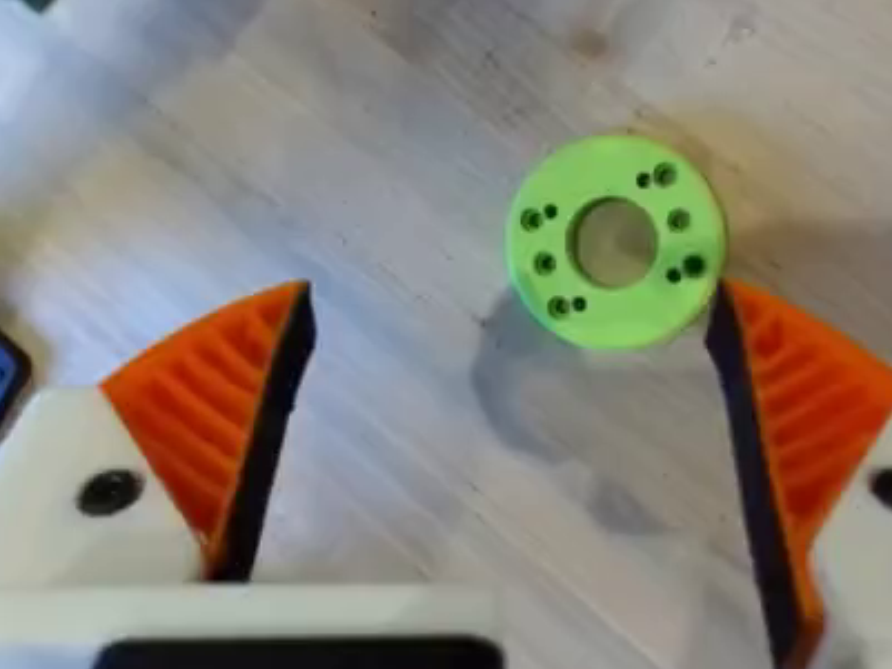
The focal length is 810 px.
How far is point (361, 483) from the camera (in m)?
0.39
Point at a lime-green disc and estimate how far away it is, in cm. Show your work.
Pixel: (619, 245)
Opposite edges: (508, 242), (724, 242)
Apparent span = 724 − 508 = 216 px
True span ≈ 8.7 cm
Depth = focal length × true span / apparent span = 810 × 8.7 / 216 = 32.6 cm
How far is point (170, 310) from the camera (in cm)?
40.8
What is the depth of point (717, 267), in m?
0.32
